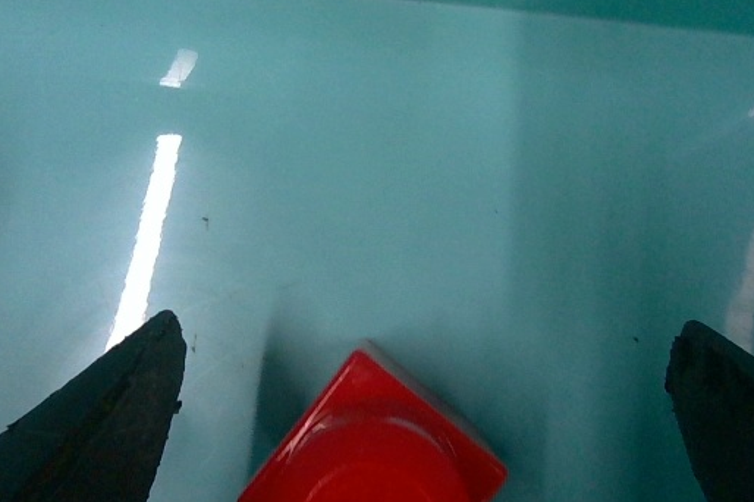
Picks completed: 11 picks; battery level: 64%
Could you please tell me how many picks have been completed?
11 picks have been completed.

how much to nudge the hand left or right for the block at (x=374, y=471)
Give it in cm. Reply in plain English.
Probably 0.8cm to the left.

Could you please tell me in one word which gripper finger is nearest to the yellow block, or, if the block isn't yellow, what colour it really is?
Red

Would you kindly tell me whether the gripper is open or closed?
The gripper is open, with its two fingers spread wide apart.

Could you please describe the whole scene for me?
A glossy object with a square outline and a raised round shape on top sits at the bottom of the view, on a smooth, shiny blue-green surface. A dark gripper finger reaches in from each side, and a bright streak of light reflects off the surface on the left. A few small dark specks are scattered around.

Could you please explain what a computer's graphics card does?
A graphics card processes and produces the images that a computer shows on its screen.

